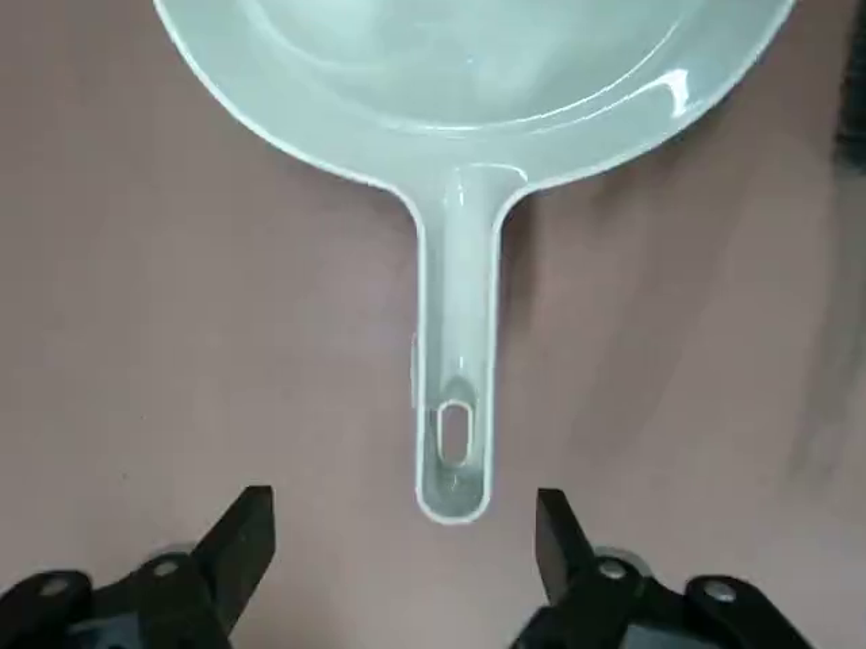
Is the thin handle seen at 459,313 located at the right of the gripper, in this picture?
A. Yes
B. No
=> A.
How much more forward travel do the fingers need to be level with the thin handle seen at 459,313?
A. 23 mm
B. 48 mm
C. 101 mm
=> B.
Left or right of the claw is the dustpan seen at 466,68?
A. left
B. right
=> B.
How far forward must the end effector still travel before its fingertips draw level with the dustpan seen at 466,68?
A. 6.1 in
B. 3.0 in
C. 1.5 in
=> B.
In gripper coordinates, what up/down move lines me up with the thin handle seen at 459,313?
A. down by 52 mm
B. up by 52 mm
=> B.
